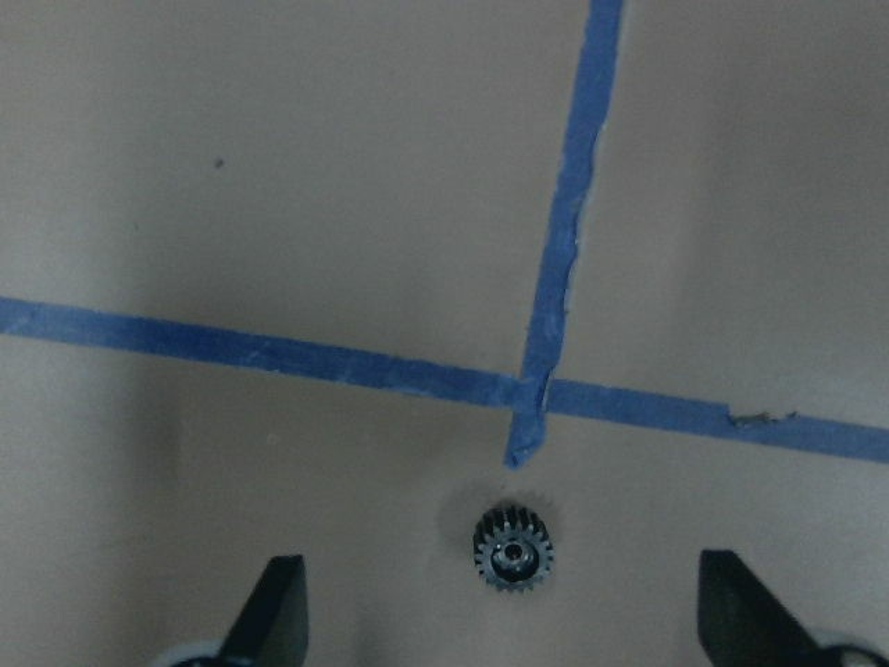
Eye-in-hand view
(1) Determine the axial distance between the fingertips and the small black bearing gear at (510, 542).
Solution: 0.7 inches.
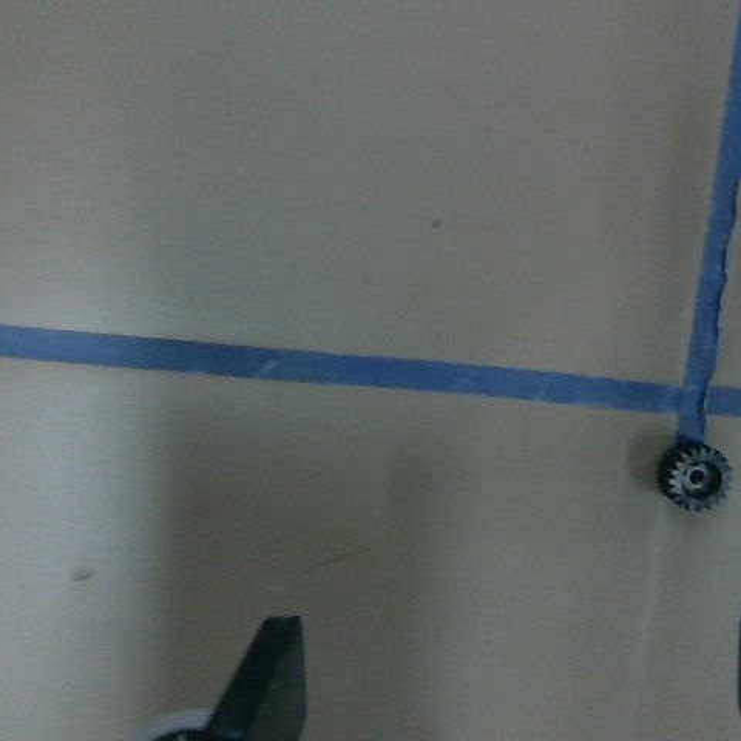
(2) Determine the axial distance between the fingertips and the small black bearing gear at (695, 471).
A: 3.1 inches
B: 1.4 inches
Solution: A
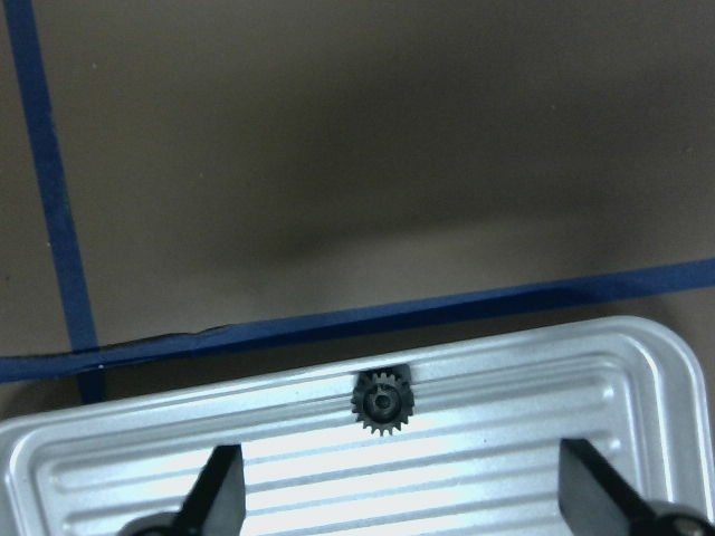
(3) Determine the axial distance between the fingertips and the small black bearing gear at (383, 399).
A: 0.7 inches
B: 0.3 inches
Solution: A
